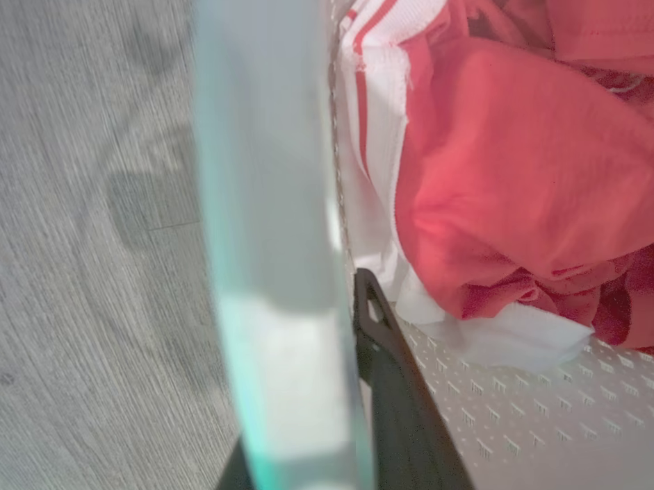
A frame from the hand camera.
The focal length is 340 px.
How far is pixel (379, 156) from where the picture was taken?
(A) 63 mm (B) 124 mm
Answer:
B
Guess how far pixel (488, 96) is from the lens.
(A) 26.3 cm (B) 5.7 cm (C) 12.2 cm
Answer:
C
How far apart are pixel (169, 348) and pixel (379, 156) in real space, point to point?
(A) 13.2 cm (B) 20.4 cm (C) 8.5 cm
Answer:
B
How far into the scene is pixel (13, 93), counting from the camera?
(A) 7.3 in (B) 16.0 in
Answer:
A
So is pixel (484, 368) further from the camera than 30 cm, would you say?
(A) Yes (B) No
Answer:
B
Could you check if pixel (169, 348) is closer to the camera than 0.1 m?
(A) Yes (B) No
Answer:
B
